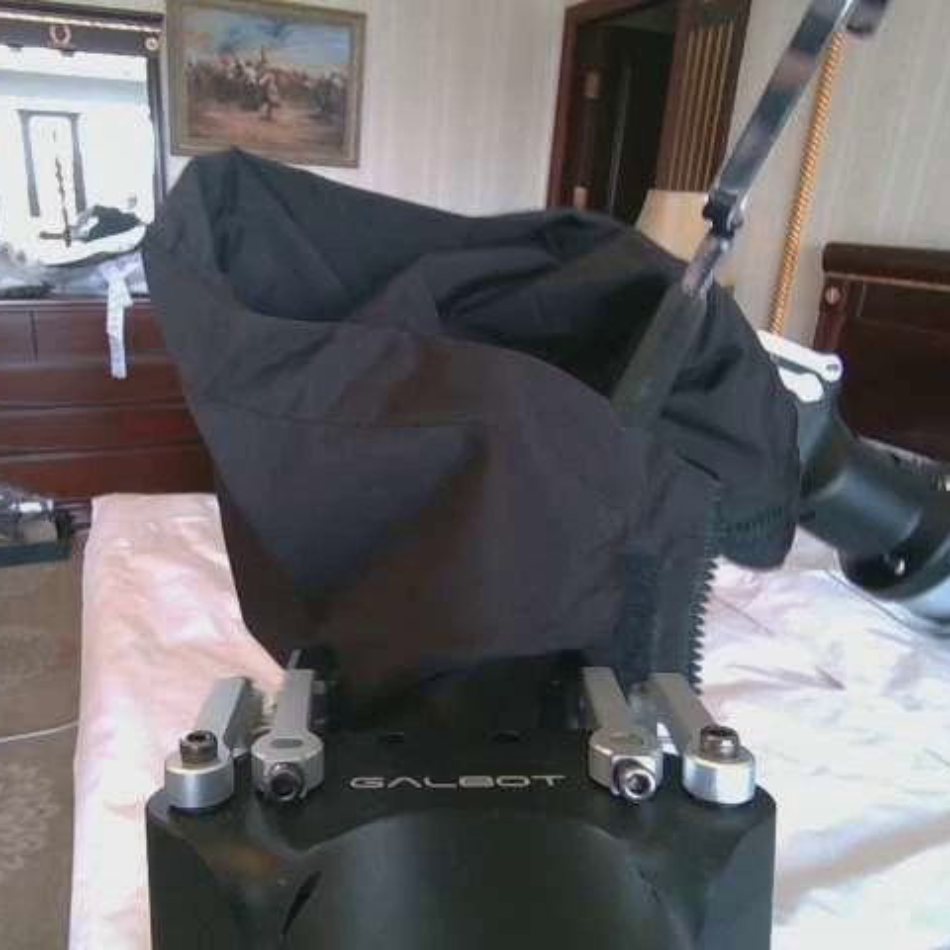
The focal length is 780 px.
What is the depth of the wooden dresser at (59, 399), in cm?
295.9
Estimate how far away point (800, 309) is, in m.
2.480
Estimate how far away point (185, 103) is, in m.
3.164
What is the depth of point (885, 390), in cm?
217.8
